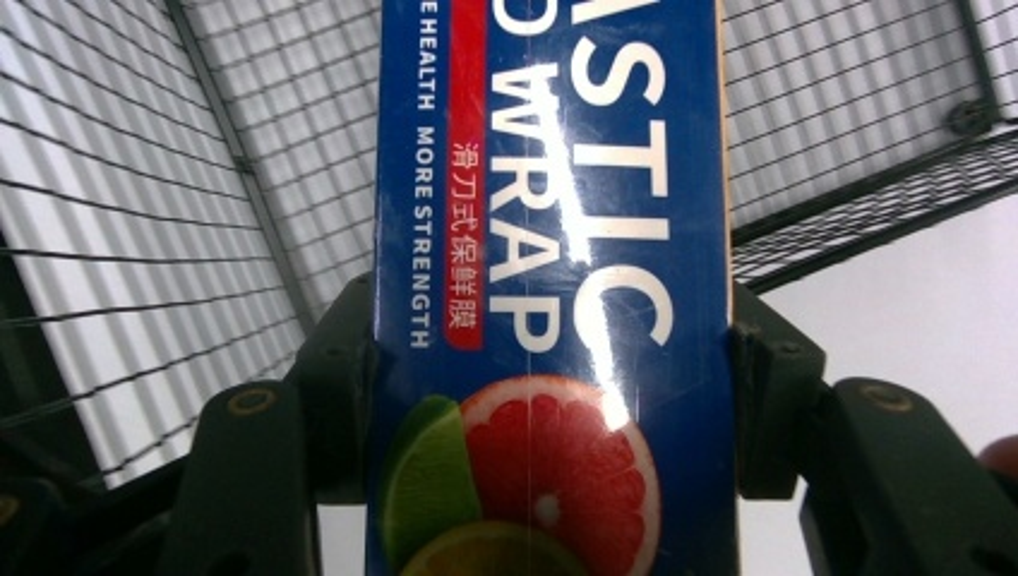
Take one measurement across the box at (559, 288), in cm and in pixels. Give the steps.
True size ≈ 5.4 cm
Opposite edges: (378, 288), (728, 288)
Size in pixels = 728 − 378 = 350 px
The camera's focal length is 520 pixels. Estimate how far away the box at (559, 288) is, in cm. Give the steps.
Distance from the camera = focal length × true size ÷ size in pixels = 520 × 5.4 ÷ 350 = 8.0 cm
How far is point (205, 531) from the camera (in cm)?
4.8
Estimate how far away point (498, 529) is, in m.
0.076
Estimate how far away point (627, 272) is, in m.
0.080
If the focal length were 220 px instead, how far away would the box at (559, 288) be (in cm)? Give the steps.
Distance from the camera = focal length × true size ÷ size in pixels = 220 × 5.4 ÷ 350 = 3.4 cm
